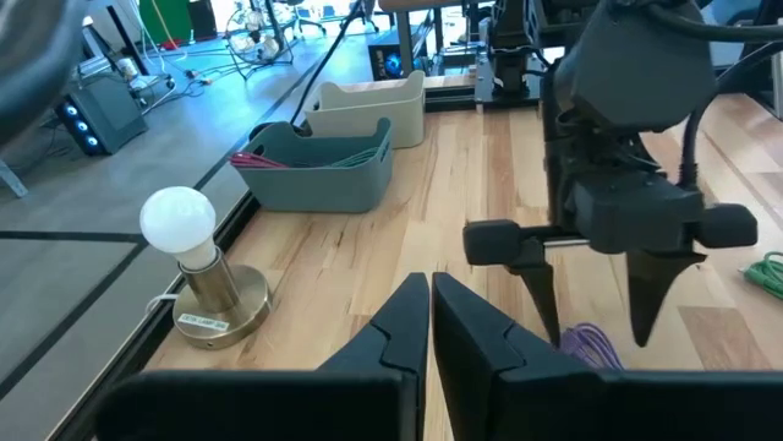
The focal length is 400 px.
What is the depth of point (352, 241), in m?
0.49
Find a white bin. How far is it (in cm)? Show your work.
Position in the image: (349, 114)
Edge pixels: (318, 109), (423, 109)
Size in the image = 423 - 318 = 105 px
True size ~ 16.3 cm
Depth = focal length * true size / size in the image = 400 * 16.3 / 105 = 62.1 cm
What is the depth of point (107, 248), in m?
2.04
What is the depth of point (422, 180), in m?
0.58
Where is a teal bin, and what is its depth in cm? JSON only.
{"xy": [319, 188], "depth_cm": 51.0}
